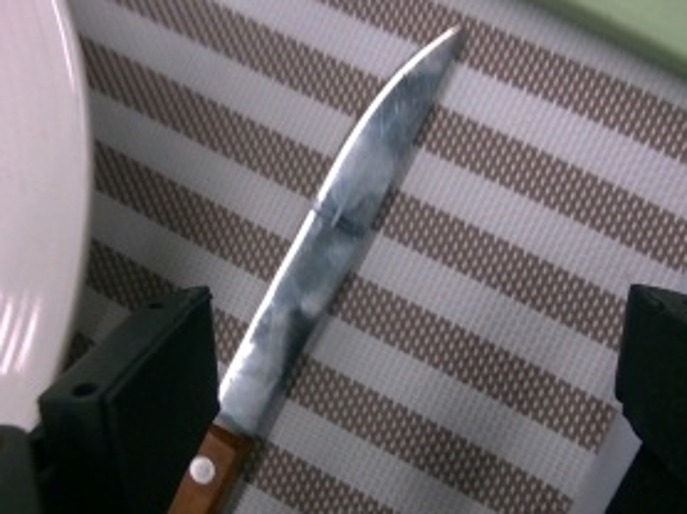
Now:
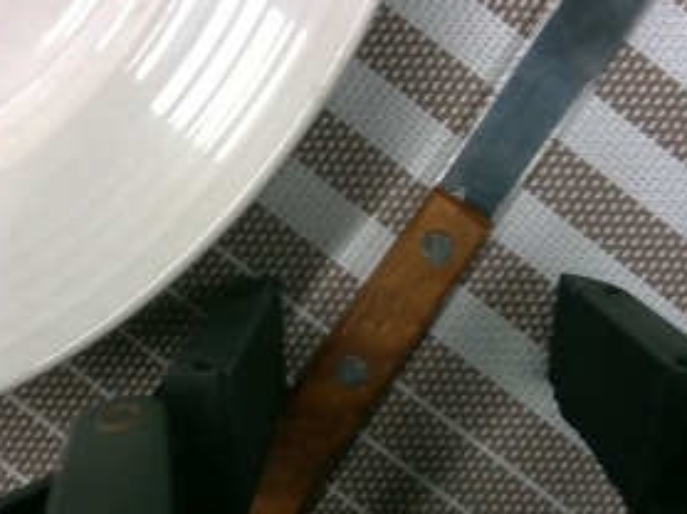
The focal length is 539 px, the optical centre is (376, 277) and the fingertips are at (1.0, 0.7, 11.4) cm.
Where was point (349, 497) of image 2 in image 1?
out of view
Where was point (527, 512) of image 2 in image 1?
out of view
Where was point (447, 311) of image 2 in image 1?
[241, 507]
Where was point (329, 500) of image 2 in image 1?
out of view
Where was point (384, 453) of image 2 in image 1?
out of view
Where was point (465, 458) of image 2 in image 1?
out of view
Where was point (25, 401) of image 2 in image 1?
out of view
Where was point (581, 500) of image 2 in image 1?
out of view
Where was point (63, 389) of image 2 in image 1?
out of view
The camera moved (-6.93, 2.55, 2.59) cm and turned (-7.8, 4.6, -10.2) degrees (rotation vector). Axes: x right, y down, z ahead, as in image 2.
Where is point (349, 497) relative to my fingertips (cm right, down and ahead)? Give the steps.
Same point in image 1: out of view, so can't triangulate
Depth by eye ≈ 12.0 cm
Right of the camera = (x - centre x) * depth / focal length = (349 - 376) * 12.0 / 539 = -0.6 cm
Down from the camera = (y - centre y) * depth / focal length = (497 - 277) * 12.0 / 539 = 4.9 cm
From the fingertips = (right, down, depth) - fingertips = (-0.6, 4.9, 12.0) - (1.0, 0.7, 11.4) = (-1.6, 4.2, 0.6) cm
Between the fingers? no
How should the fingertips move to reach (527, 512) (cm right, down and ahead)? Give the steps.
Same point in image 1: out of view, so can't triangulate
Depth by eye ≈ 11.9 cm
Right of the camera = (x - centre x) * depth / focal length = (527 - 376) * 11.9 / 539 = 3.3 cm
Down from the camera = (y - centre y) * depth / focal length = (512 - 277) * 11.9 / 539 = 5.2 cm
From the fingertips = (right, down, depth) - fingertips = (3.3, 5.2, 11.9) - (1.0, 0.7, 11.4) = (2.3, 4.5, 0.5) cm
Between the fingers? no
